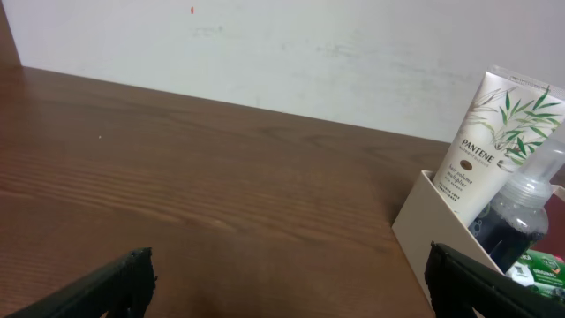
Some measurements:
Please tell me the depth of the box at <426, 222> as seen from the camera. A rough figure will do. 299 mm.
On which side, left or right, of the fingers is the tube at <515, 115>? Right.
left or right to line up w/ the box at <426, 222>? Right.
how far do I still have to push forward to be even with the tube
A rough figure will do. 157 mm.
